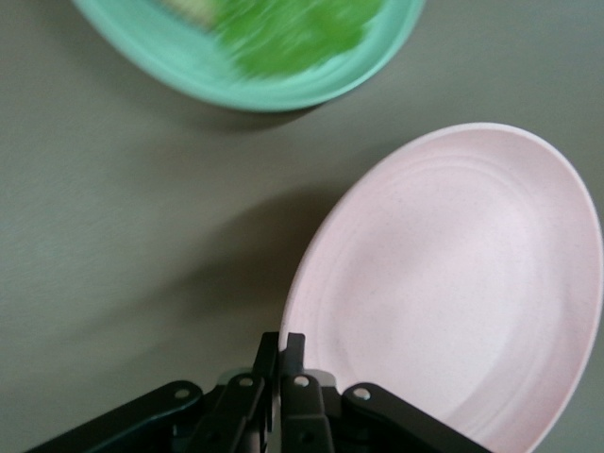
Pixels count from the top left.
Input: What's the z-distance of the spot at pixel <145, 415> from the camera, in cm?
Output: Approximately 10.1 cm
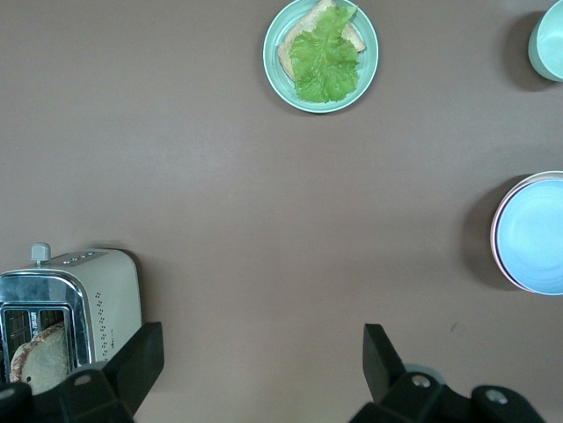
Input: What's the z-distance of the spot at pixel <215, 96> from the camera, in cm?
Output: Approximately 61.7 cm
